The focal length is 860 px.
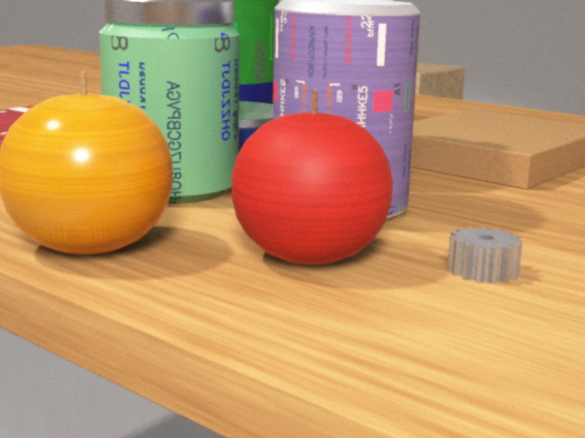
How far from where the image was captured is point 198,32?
1.457ft

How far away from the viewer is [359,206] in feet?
1.143

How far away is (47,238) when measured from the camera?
0.361 meters

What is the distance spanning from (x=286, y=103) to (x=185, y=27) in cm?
6.8

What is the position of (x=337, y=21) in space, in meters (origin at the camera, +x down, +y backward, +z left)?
(-0.093, -0.403, -0.021)

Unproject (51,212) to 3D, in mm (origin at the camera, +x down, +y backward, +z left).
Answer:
(-3, -351, 98)

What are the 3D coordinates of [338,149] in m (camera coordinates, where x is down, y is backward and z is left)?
(-0.028, -0.347, -0.019)

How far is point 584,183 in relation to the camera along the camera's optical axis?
0.538m

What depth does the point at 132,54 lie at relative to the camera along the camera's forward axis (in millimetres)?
442

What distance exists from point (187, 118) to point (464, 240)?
167 millimetres

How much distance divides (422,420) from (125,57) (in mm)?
272

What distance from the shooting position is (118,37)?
44.4 centimetres

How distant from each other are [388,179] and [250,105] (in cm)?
23.8

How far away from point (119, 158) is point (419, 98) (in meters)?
0.570

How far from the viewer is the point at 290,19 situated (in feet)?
1.362

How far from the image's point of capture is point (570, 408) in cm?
25.8

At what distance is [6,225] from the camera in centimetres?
42.3

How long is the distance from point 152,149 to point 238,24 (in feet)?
0.956
